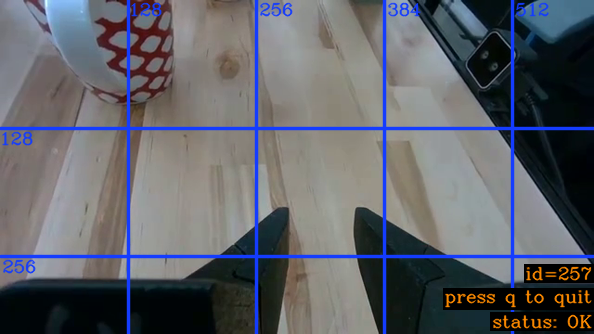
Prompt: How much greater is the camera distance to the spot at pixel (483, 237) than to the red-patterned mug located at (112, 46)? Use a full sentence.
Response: In this image, the spot at pixel (483, 237) is behind the red-patterned mug located at (112, 46) by roughly 3.7 centimeters.

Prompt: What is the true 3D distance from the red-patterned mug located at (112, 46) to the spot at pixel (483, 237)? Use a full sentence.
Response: From the red-patterned mug located at (112, 46) to the spot at pixel (483, 237) it is 27.4 centimeters.

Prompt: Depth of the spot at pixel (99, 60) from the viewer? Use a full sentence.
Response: Looking through the camera, the spot at pixel (99, 60) is about 15.5 centimeters away.

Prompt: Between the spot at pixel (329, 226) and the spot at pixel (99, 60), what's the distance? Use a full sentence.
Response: The distance of the spot at pixel (329, 226) from the spot at pixel (99, 60) is about 16.2 centimeters.

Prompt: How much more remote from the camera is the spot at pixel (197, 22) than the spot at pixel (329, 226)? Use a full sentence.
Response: The spot at pixel (197, 22) is more remote from the camera than the spot at pixel (329, 226) by 10.6 centimeters.

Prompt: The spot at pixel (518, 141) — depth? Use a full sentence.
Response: Relative to the camera, the spot at pixel (518, 141) sits at a depth of 27.6 centimeters.

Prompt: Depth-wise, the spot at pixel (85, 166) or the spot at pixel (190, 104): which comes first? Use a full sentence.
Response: Between the spot at pixel (190, 104) and the spot at pixel (85, 166), the nearer to the camera turns out to be the spot at pixel (85, 166).

